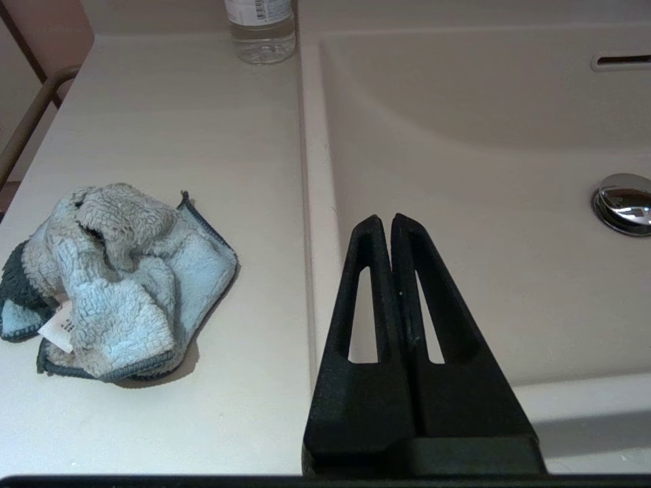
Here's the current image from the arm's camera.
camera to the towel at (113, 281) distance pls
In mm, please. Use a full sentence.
From the viewpoint of this photo, the towel at (113, 281) is 248 mm away.

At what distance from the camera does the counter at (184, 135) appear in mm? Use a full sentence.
The distance from the camera to the counter at (184, 135) is 400 mm.

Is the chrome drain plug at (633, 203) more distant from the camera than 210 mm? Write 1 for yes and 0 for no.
1

